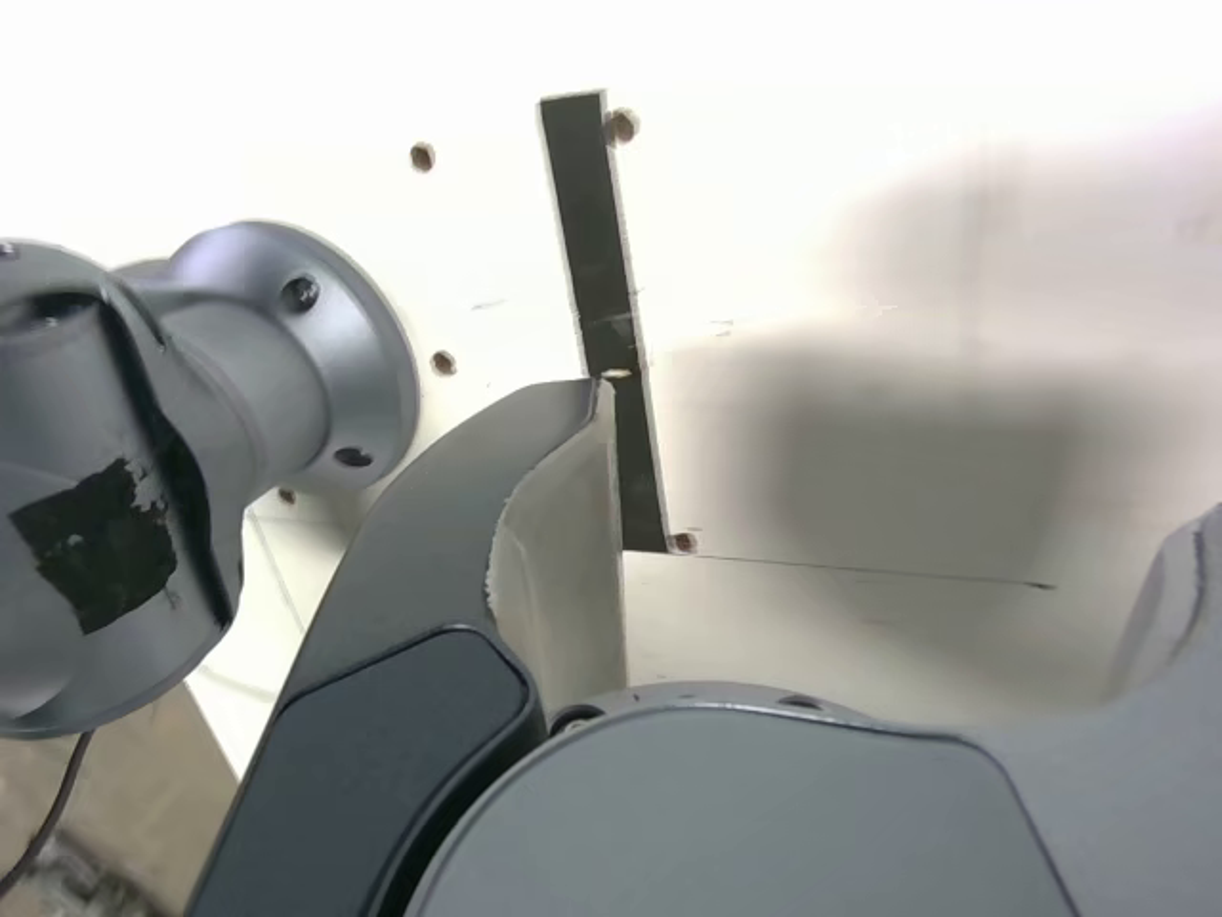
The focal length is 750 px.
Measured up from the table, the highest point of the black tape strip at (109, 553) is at 12.4 centimeters.
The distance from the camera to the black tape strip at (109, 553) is 18.5 centimeters.
